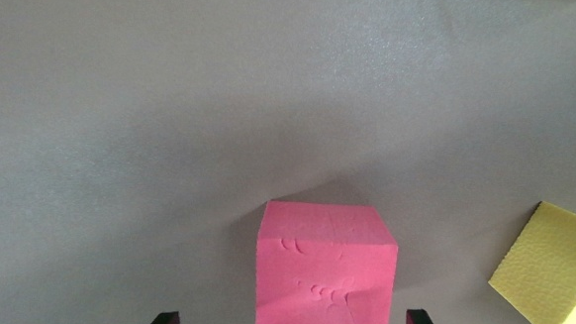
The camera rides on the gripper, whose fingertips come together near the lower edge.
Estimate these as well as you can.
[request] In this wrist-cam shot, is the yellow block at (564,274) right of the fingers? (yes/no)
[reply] yes
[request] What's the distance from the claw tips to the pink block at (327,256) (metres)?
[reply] about 0.030 metres
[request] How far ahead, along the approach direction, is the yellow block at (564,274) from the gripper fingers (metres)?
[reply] about 0.027 metres
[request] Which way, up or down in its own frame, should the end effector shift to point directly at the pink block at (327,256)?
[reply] up
